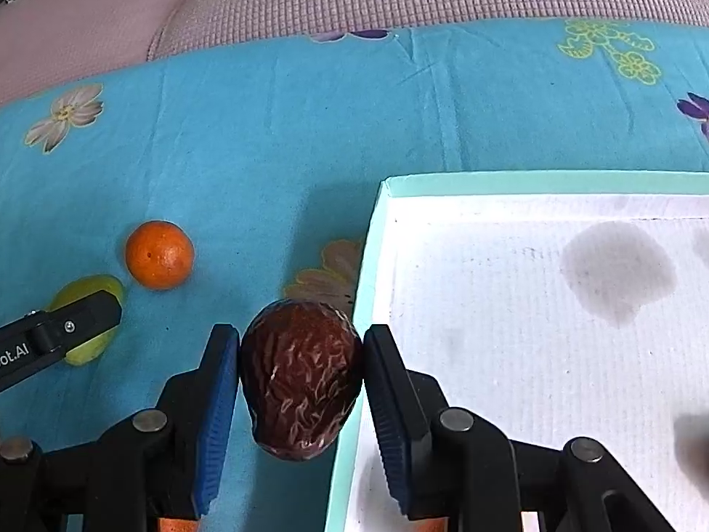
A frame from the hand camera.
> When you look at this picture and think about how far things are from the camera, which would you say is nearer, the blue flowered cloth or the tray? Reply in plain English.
Between the blue flowered cloth and the tray, the one that comes first in depth is the tray.
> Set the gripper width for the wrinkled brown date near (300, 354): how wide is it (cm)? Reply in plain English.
The width across the wrinkled brown date near (300, 354) works out to 3.0 centimetres.
